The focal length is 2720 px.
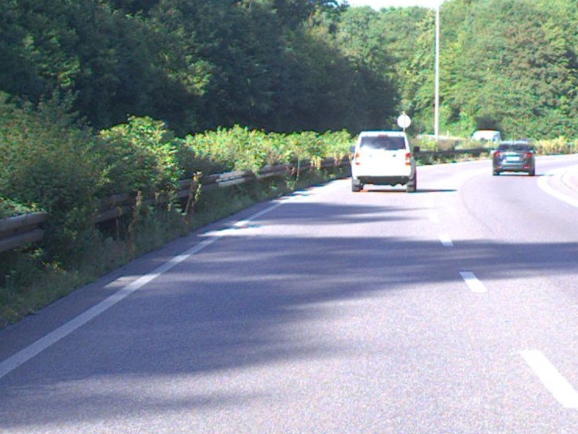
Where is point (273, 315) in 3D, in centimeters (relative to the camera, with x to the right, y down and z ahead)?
(-14, 85, 2359)

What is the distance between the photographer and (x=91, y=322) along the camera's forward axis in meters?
22.3

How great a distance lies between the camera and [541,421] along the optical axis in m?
14.7

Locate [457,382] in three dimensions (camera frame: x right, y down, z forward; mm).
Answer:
(1064, 1038, 17197)

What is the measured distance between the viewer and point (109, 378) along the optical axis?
56.8 feet

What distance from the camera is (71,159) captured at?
29.2m

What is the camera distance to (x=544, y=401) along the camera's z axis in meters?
15.8

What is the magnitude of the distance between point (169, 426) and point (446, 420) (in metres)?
1.52

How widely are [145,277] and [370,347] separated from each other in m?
9.66

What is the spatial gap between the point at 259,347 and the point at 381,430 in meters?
5.42

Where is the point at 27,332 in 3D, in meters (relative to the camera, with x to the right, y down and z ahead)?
(-2.05, 0.90, 21.39)

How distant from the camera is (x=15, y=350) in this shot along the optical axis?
19389 millimetres

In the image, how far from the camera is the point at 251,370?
17.9m

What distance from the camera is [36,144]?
97.3ft

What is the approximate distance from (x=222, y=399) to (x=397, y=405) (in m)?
1.09

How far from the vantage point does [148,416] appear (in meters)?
14.9
